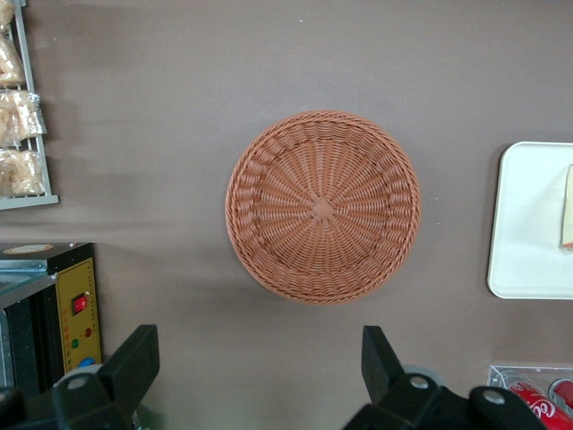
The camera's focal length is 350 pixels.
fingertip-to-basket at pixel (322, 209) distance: 0.410 m
